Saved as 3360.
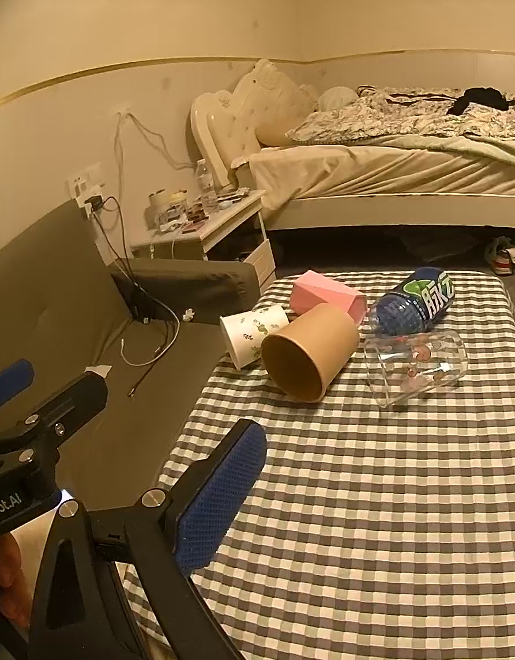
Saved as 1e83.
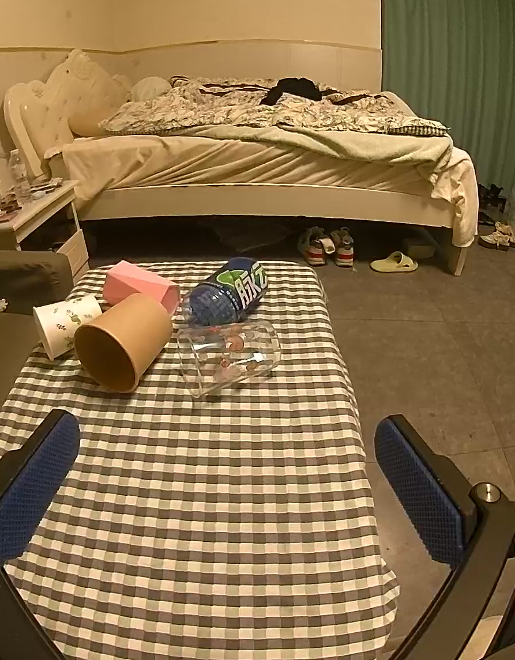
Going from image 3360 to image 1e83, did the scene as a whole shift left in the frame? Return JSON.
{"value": "yes"}
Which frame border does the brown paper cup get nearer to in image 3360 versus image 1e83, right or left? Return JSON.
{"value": "right"}
